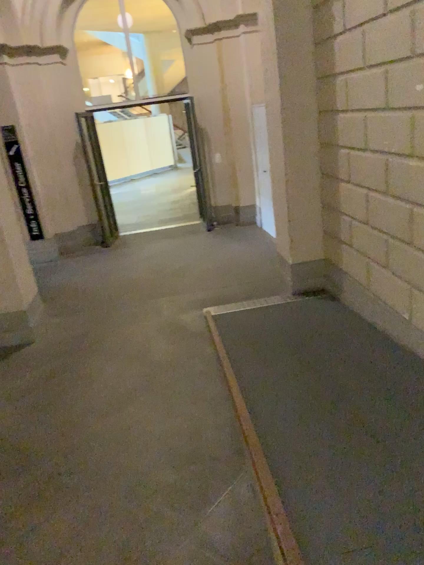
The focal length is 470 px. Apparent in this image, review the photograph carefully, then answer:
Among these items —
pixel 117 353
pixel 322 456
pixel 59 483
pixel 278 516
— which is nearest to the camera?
pixel 278 516

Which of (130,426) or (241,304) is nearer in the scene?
(130,426)

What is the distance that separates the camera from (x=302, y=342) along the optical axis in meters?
3.71

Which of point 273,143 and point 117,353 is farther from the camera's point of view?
point 273,143

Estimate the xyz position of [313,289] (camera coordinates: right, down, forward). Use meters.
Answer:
(1.06, 0.13, 4.91)

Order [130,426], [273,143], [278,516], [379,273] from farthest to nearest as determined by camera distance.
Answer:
[273,143]
[379,273]
[130,426]
[278,516]

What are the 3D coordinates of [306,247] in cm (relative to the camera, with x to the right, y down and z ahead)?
(98, -30, 484)

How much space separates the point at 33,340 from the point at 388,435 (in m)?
3.48

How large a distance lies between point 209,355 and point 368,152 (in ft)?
6.54

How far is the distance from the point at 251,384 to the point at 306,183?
225 cm

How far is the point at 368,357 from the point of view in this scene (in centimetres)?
328

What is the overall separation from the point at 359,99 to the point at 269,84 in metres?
1.37

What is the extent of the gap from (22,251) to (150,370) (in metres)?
1.94

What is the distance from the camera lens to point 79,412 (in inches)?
133

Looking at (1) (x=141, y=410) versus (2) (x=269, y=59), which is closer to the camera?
(1) (x=141, y=410)

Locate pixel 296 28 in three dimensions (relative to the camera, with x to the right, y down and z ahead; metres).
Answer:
(0.73, -2.14, 4.11)

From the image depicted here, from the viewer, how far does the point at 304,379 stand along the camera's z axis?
3.11 m

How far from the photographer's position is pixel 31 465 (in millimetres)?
2922

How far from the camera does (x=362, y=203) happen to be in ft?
11.7

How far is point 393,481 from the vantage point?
6.84 ft

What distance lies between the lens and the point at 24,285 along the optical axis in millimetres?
4656

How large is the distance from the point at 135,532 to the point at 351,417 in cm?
127

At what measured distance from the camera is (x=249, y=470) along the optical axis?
2629 millimetres
